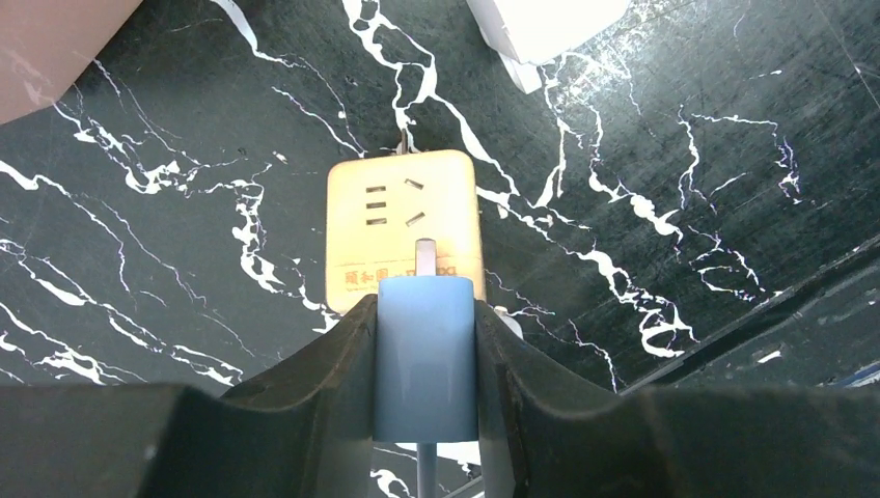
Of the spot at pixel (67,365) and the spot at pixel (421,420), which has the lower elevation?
spot at pixel (67,365)
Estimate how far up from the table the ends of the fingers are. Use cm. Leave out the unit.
8.2
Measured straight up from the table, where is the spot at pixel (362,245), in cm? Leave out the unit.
6.3
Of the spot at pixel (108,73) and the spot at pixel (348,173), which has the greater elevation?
spot at pixel (348,173)
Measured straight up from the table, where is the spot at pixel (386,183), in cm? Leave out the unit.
5.0
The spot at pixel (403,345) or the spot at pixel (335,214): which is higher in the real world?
spot at pixel (403,345)
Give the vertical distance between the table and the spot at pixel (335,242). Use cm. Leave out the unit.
6.1
